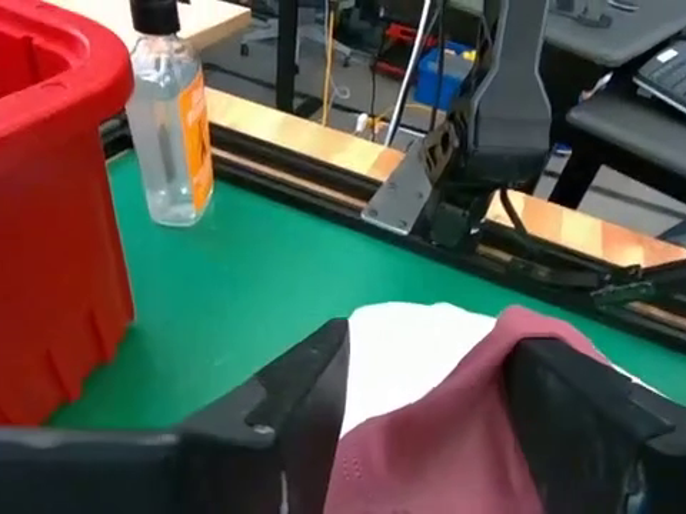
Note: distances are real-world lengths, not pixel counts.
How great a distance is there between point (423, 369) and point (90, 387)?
0.719 ft

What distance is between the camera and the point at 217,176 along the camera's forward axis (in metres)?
0.488

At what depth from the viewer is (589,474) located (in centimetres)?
6.5

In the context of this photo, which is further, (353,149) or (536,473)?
(353,149)

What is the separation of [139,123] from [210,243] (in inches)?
4.51

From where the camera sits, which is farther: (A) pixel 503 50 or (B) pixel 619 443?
(A) pixel 503 50

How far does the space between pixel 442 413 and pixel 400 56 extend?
114.02 inches

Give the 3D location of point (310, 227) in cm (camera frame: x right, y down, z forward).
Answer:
(-3.1, -2.8, 45.4)

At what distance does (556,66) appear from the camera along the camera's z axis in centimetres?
57.6

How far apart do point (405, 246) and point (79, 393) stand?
0.286 meters

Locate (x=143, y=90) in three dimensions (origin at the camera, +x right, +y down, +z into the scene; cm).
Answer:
(-14.4, -12.1, 34.4)

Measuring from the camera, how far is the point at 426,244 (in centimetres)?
43.5

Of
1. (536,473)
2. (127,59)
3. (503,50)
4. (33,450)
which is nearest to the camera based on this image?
(33,450)

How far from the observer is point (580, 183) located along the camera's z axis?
1.150 meters

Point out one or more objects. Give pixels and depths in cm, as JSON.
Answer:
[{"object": "spray bottle", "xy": [173, 122], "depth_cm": 36.6}]

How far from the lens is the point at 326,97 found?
228.4cm

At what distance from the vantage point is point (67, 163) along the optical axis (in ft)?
0.717

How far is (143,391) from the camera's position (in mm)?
314
